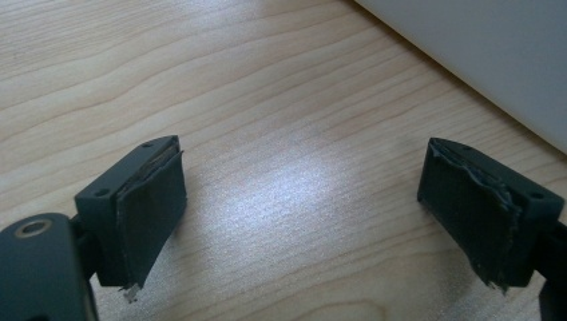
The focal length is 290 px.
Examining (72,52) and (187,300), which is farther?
(72,52)

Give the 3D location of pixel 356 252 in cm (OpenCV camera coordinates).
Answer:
(2.8, 3.5, 11.0)

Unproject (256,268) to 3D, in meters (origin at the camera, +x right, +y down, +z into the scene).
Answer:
(-0.010, 0.039, 0.107)

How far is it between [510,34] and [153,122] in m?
0.153

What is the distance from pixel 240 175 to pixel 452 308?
0.305ft

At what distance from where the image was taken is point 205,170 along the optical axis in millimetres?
122

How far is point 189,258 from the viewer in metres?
0.107

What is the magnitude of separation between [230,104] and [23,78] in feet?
0.333

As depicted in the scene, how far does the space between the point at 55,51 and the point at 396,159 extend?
17.4cm

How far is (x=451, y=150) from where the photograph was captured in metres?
0.087

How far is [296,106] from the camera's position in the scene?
5.34 inches

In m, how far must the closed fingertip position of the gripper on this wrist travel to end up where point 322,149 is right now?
0.023

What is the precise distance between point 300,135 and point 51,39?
0.139m

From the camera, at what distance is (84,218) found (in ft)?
0.213

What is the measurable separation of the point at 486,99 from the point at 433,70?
28 millimetres

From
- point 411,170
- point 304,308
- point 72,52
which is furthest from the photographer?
point 72,52

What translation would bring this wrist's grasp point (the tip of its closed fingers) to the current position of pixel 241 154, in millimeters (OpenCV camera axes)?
(-23, 2, 17)

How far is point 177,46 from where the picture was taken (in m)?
0.149

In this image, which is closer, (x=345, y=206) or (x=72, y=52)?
(x=345, y=206)

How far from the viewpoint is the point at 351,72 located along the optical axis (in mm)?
145

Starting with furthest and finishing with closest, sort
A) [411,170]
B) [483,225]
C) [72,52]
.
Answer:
1. [72,52]
2. [411,170]
3. [483,225]

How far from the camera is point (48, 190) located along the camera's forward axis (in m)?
0.116

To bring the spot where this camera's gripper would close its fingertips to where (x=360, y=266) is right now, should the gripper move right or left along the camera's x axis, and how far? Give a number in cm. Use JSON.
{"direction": "right", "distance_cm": 2.4}

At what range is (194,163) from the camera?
123 millimetres

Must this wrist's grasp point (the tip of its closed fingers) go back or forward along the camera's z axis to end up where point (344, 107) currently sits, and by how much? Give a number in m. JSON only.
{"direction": "forward", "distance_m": 0.028}

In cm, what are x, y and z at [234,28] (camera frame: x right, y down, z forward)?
(-2.6, -7.1, 15.5)
